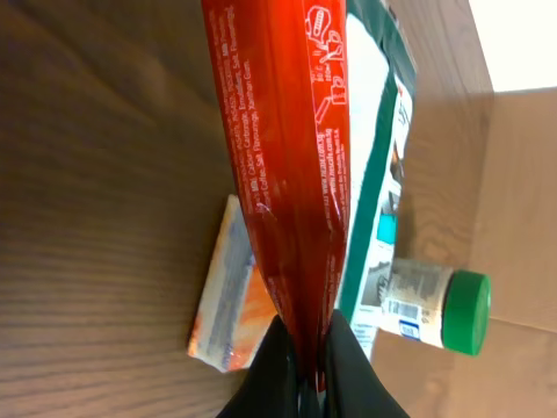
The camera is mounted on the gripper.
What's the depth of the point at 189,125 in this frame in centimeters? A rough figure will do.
16cm.

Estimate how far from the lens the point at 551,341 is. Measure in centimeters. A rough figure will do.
56cm.

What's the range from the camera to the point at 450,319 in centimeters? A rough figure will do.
28cm.

